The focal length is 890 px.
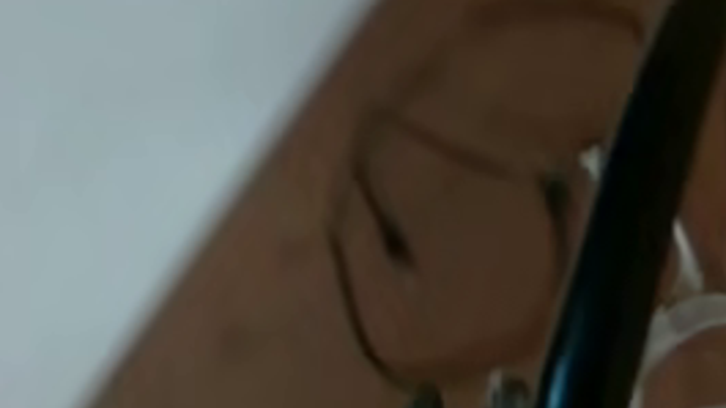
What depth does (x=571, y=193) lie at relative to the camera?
52.7 centimetres

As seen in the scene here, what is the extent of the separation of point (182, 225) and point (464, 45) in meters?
0.244

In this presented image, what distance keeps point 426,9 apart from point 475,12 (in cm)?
4.0

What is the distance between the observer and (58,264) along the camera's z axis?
0.616 meters

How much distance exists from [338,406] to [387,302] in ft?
0.238

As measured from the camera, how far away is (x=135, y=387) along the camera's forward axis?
0.679m

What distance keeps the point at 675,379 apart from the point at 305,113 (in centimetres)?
32.5

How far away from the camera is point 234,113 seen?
635 mm

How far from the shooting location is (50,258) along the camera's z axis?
61.0 cm

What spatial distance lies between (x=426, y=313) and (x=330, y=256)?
87 mm

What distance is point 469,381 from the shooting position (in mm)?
533

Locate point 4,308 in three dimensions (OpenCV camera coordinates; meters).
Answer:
(-0.232, 0.067, 0.610)

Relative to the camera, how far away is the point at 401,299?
1.884 ft

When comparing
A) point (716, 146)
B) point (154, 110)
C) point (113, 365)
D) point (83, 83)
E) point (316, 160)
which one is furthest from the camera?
point (113, 365)

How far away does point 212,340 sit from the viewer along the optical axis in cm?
65.1

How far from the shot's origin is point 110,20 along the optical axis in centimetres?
53.6

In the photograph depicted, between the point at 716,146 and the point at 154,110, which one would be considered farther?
the point at 154,110

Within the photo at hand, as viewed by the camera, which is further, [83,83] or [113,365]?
[113,365]

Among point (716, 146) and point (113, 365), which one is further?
point (113, 365)

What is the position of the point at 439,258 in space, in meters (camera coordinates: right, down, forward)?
(0.050, 0.034, 0.566)

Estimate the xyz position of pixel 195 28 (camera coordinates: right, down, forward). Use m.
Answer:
(-0.105, -0.113, 0.575)

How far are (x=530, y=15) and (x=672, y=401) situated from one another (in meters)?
0.259

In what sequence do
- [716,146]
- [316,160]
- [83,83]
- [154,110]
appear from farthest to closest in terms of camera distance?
[316,160]
[154,110]
[83,83]
[716,146]
